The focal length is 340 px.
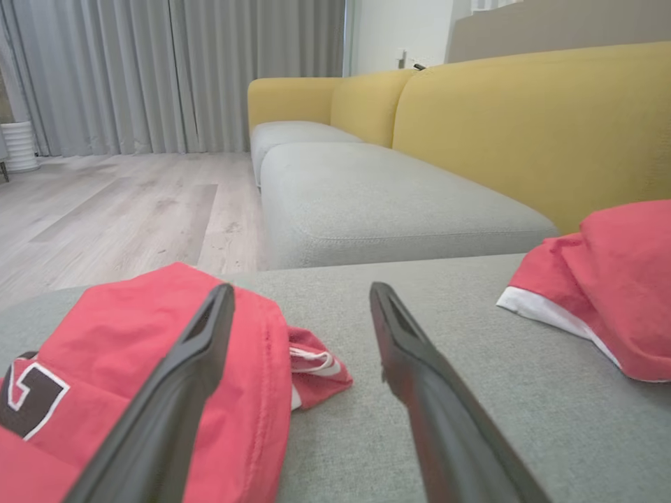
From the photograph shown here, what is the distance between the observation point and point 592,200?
0.732m

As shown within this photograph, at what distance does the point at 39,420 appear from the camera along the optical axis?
16.2cm

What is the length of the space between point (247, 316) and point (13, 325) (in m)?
0.247

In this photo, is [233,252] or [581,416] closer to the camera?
[581,416]

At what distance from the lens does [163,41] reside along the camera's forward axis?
2897 mm

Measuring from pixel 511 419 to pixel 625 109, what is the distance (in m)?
0.724

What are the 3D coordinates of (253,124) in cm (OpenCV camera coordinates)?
(-67.6, -105.1, 280.5)

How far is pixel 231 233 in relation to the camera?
145.9 centimetres

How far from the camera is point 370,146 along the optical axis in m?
1.470

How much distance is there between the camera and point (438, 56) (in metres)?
1.805

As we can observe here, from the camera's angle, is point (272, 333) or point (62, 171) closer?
point (272, 333)

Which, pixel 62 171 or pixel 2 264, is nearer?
pixel 2 264

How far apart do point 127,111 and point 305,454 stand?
369.7cm

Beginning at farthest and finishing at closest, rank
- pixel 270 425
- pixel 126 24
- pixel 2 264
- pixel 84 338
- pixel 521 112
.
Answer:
pixel 126 24, pixel 2 264, pixel 521 112, pixel 84 338, pixel 270 425

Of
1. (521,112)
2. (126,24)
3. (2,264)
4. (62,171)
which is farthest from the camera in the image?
(126,24)

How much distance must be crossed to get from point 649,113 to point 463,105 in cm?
55.8

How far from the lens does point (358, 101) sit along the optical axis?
202.4cm

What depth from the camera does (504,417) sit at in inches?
8.50

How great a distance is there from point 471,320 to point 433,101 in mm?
1191

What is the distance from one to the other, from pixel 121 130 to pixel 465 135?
3.190 metres

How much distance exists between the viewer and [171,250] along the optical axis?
1.270 meters

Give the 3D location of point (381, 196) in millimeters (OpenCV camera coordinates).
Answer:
(96, -114, 738)

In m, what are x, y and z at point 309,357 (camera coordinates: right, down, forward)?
(-0.016, 0.065, 0.206)
